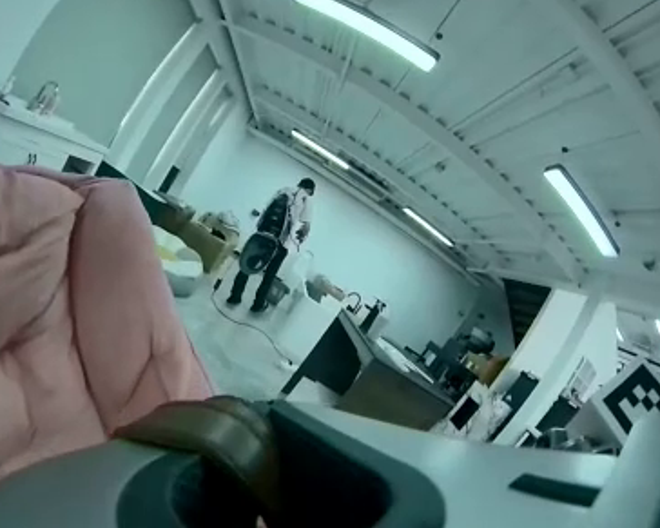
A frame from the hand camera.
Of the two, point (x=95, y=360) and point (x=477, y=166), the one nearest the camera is point (x=95, y=360).
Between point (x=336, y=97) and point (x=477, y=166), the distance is 1.90m.
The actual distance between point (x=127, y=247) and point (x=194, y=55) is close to 3.27m.
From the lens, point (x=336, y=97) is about 3.32m away.
